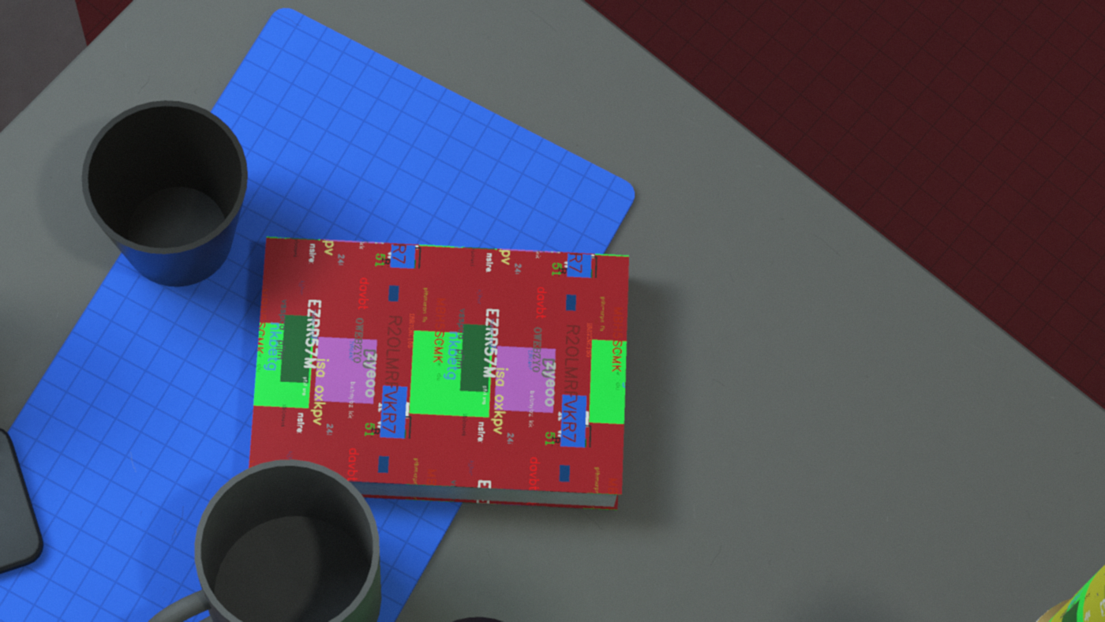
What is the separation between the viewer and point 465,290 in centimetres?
140.3

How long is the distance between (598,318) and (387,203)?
0.438ft

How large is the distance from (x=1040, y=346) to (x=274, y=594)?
47.34 inches

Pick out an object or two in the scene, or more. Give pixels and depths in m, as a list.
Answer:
- cup (167,189): 1.440 m

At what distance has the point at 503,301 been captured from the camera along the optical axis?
4.598ft

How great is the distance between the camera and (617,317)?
140.2 cm

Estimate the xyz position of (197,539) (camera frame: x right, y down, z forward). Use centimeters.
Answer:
(-16.5, 10.6, 128.6)

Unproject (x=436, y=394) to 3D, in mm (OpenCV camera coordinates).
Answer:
(-58, 42, 1384)

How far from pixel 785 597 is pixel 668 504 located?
0.247 feet

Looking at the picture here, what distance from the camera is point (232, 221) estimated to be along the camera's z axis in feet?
4.452

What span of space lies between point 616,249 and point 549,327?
0.073 m

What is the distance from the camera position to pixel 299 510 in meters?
1.376

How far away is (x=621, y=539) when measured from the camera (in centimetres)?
139.8

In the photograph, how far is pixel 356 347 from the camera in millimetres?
1390

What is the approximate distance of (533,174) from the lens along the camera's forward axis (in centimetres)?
145.7
